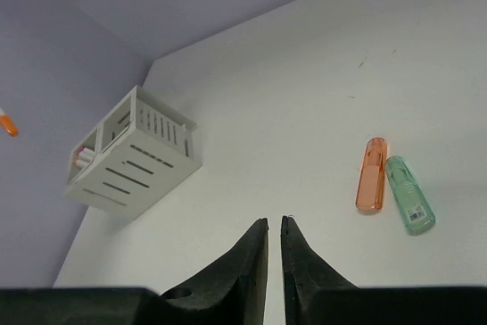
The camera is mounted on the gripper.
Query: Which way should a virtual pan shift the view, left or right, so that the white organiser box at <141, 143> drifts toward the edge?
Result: Right.
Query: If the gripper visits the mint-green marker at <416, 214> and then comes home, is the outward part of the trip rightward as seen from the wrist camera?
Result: Yes.
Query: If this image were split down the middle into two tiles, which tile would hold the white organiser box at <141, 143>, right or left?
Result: Left.
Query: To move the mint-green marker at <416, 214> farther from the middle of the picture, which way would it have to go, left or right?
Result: Right.
